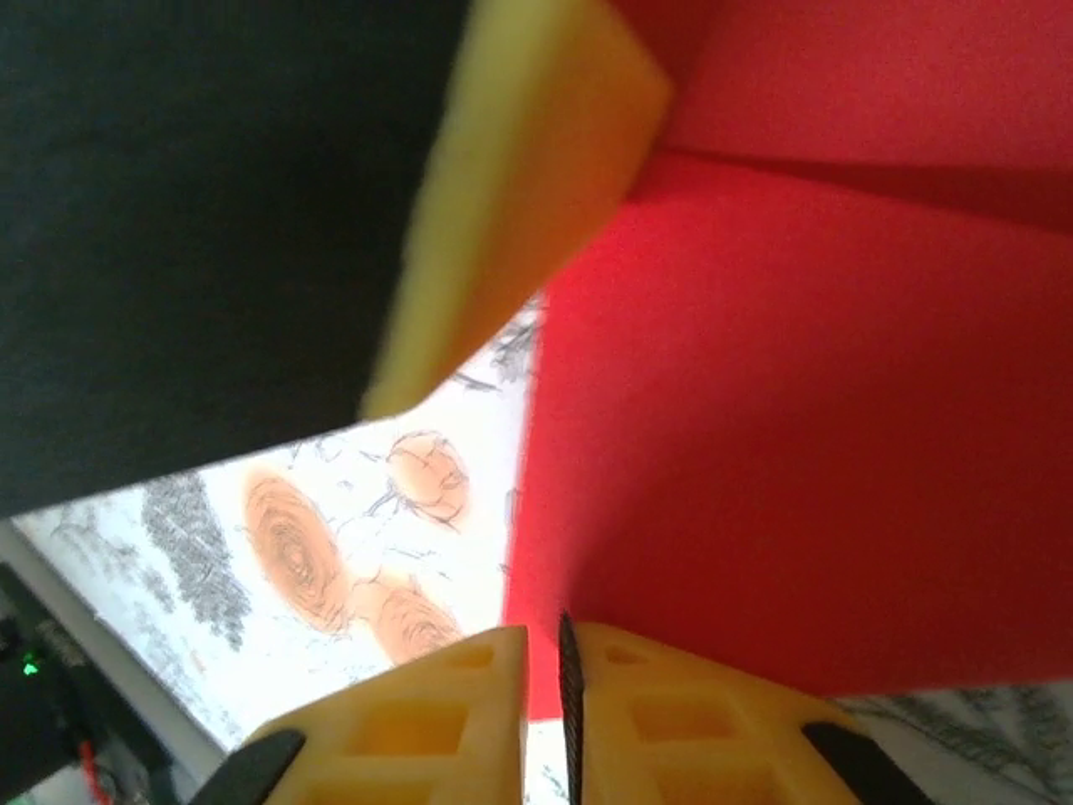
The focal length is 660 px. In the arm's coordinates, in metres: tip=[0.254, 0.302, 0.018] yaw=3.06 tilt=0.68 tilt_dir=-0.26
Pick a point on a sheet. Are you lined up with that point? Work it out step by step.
Sheet: pixel (805, 436)
Where the gripper would land if lowered vertically: (567, 636)
Offset right in the image: about 0.030 m
Offset up in the image: about 0.039 m
Image right, in the arm's axes = (cos(yaw), sin(yaw)) = (cos(3.06), sin(3.06)) = (-0.997, 0.082)
Image up, in the arm's axes = (-sin(yaw), cos(yaw)) = (-0.082, -0.997)
Move = offset right * image right + offset up * image up = 0.030 * (-0.997, 0.082) + 0.039 * (-0.082, -0.997) = (-0.033, -0.036) m
Target = tip + move = (0.254, 0.302) + (-0.033, -0.036) = (0.221, 0.266) m
Length of the move = sqrt((-0.033)^2 + (-0.036)^2) = 0.049 m
Lined up (within 0.02 m)? 0.049 >= 0.02, so no
